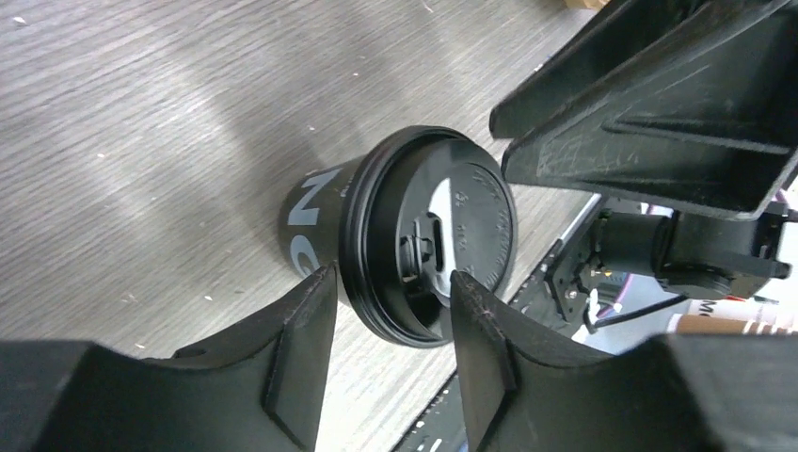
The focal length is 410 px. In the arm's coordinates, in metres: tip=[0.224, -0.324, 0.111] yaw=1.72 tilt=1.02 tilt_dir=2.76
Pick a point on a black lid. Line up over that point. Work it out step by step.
Black lid: pixel (427, 225)
Spot straight below the gripper: (392, 277)
Offset right in the image ≈ 0.007 m
Offset up in the image ≈ 0.019 m
Image right, in the arm's axes = (cos(yaw), sin(yaw)) = (cos(1.72), sin(1.72)) = (-0.149, 0.989)
Image up, in the arm's axes = (-sin(yaw), cos(yaw)) = (-0.989, -0.149)
Move = offset right × image right + offset up × image up = 0.007 × (-0.149, 0.989) + 0.019 × (-0.989, -0.149) = (-0.020, 0.004) m
Target = tip + move = (0.224, -0.324) + (-0.020, 0.004) = (0.204, -0.320) m
Length of the move = √((-0.020)² + 0.004²) = 0.02040 m
Lined up before moving (within 0.02 m)? 0.02040 ≥ 0.02, so no
